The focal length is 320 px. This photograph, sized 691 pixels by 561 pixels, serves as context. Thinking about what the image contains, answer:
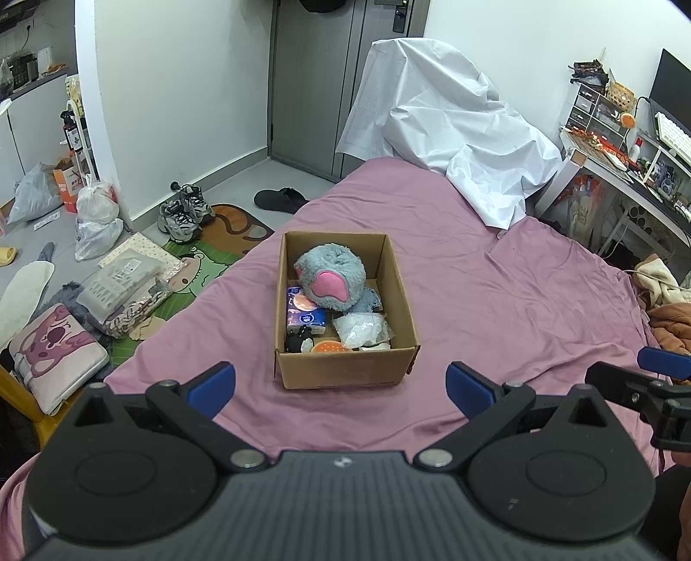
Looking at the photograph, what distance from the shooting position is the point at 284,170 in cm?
165.3

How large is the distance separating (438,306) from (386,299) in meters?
0.095

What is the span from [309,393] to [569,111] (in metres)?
1.100

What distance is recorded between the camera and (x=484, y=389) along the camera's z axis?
10.2 centimetres

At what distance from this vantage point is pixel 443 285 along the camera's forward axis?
0.525 m

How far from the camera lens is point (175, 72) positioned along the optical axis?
0.949 m

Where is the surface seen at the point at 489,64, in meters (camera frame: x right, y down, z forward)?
(0.541, -0.823, 0.877)

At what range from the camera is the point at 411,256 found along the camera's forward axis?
0.567 metres

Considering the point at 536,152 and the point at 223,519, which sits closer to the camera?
the point at 223,519

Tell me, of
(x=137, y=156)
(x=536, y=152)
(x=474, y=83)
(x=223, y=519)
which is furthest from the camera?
(x=137, y=156)

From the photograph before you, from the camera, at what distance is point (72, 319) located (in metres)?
0.790

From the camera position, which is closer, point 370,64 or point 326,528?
point 326,528

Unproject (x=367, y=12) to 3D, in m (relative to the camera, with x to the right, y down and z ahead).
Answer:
(0.108, -1.144, 0.961)

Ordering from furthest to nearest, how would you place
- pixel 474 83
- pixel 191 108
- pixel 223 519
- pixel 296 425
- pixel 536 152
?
pixel 191 108 > pixel 474 83 > pixel 536 152 > pixel 296 425 > pixel 223 519

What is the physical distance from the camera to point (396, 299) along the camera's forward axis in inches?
16.14

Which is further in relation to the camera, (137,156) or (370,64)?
(137,156)

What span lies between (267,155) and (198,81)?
67.5cm

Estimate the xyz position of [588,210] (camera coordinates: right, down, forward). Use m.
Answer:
(0.860, -0.271, 0.854)

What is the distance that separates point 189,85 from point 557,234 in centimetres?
144.4

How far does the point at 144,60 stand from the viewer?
802mm

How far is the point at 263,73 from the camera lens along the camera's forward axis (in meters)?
1.347

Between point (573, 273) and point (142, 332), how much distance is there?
120.3 cm

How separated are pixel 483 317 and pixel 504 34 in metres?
1.067
